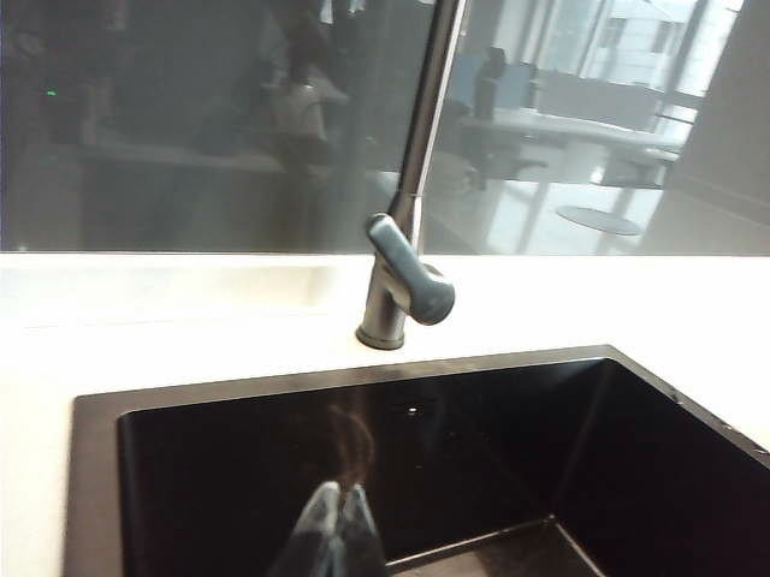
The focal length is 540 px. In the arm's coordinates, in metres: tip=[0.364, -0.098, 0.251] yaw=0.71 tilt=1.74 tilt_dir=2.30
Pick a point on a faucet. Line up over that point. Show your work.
Faucet: at (404, 285)
Spot straight below the gripper: below the image
Offset right in the image ≈ 0.025 m
Offset up in the image ≈ 0.325 m
Image right, in the arm's axes = (cos(yaw), sin(yaw)) = (cos(0.71), sin(0.71)) = (0.758, 0.652)
Image up, in the arm's axes = (-sin(yaw), cos(yaw)) = (-0.652, 0.758)
Move = offset right × image right + offset up × image up = 0.025 × (0.758, 0.652) + 0.325 × (-0.652, 0.758) = (-0.193, 0.263) m
Target = tip + move = (0.364, -0.098) + (-0.193, 0.263) = (0.171, 0.165) m
Distance to move = √((-0.193)² + 0.263²) = 0.326 m
Lined up before the move (within 0.02 m)? 0.326 ≥ 0.02, so no
